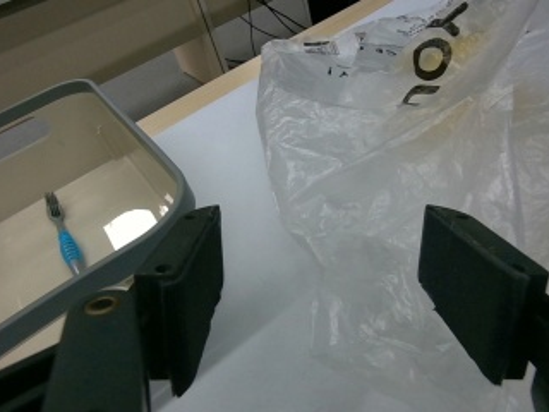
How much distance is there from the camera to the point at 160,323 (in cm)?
7.1

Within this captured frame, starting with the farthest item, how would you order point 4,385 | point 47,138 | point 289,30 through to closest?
1. point 289,30
2. point 47,138
3. point 4,385

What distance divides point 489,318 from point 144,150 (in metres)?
0.24

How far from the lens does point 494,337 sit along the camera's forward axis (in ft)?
0.23

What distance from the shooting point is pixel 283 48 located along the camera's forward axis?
374 millimetres

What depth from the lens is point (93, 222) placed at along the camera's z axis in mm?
340

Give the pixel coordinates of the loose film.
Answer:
[409, 172]

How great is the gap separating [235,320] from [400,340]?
0.334ft

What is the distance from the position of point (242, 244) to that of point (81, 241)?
148 millimetres

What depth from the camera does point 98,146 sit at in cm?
39.5

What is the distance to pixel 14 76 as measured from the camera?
1.36m

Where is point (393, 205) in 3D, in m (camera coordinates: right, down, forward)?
(0.085, -0.001, 0.263)

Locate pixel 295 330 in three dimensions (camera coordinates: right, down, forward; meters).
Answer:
(0.013, 0.076, 0.226)

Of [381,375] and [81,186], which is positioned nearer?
[381,375]

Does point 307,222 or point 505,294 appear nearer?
point 505,294

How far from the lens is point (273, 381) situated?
20.8 centimetres

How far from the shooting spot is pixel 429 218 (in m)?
0.10

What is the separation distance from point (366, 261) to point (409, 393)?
8.1cm
